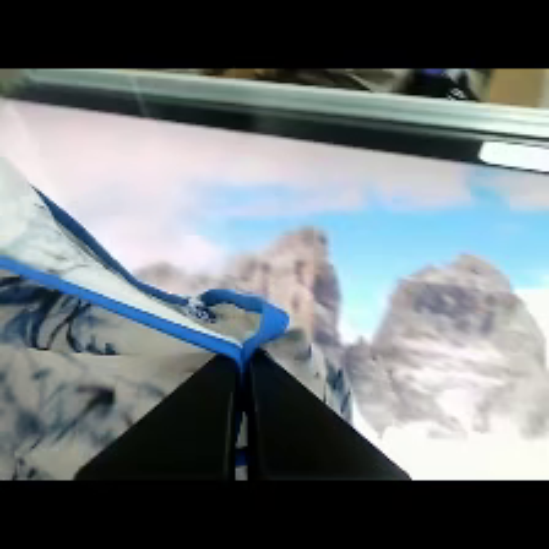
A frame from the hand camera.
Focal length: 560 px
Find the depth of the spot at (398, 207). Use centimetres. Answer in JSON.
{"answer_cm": 73.4}
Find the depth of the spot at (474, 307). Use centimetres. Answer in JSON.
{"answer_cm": 61.4}
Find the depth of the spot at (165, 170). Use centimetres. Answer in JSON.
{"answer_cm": 87.9}
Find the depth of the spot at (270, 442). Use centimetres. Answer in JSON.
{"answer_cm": 10.4}
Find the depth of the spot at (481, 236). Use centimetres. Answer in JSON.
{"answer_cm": 67.7}
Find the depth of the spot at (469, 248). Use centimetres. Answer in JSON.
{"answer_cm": 67.0}
